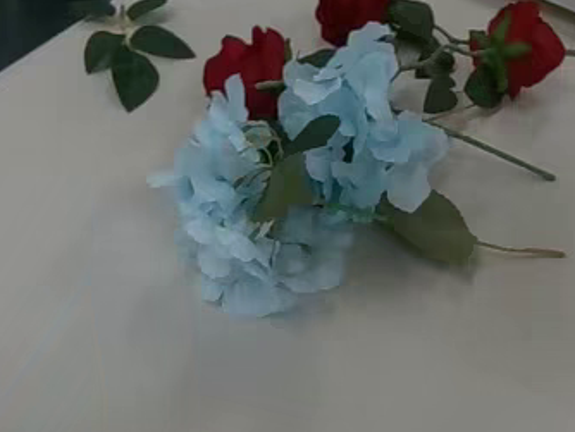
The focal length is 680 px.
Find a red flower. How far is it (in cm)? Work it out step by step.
Pixel: (346, 0)
Opposite edges: (319, 0), (385, 11)
Size in the image = √((385 − 319)² + (11 − 0)²) = 67 px
Actual size ≈ 6.4 cm
Depth = focal length × actual size / size in the image = 680 × 6.4 / 67 = 65.0 cm
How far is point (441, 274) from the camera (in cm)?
51.9
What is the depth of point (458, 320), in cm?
49.6
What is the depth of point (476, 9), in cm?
77.5
